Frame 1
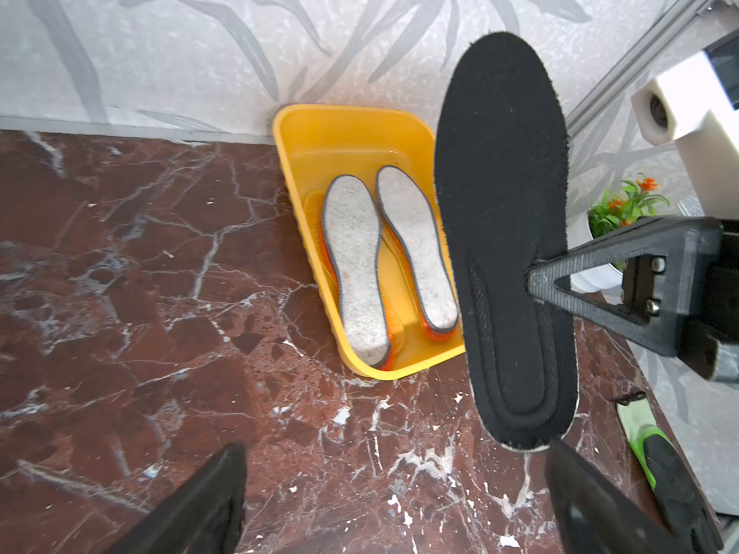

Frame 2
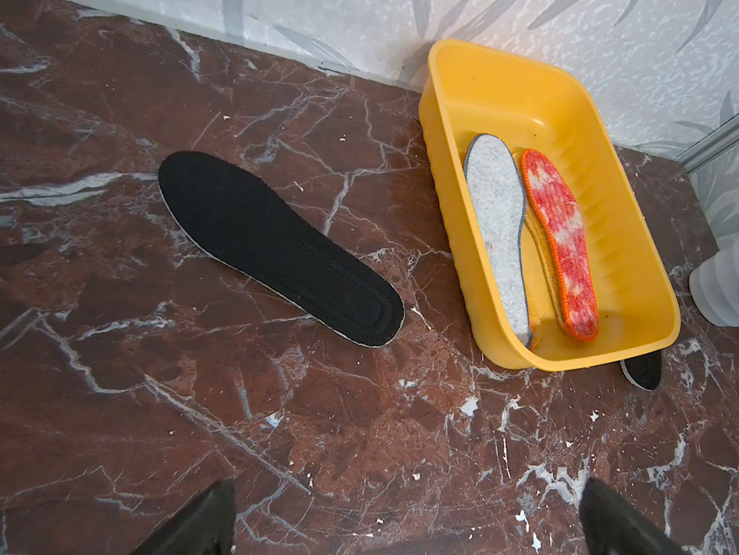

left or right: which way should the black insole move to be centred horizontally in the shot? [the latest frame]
Right
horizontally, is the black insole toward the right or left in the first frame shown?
Right
